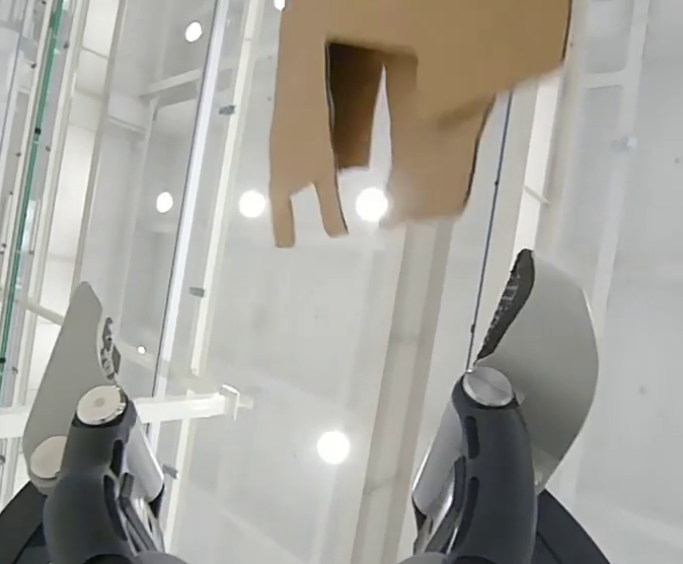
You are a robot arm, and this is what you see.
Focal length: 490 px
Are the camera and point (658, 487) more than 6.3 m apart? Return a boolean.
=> false
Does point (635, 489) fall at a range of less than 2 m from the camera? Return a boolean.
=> false
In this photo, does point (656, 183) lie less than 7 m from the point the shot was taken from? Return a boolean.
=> true
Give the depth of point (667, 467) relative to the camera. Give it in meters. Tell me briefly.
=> About 3.47 m.
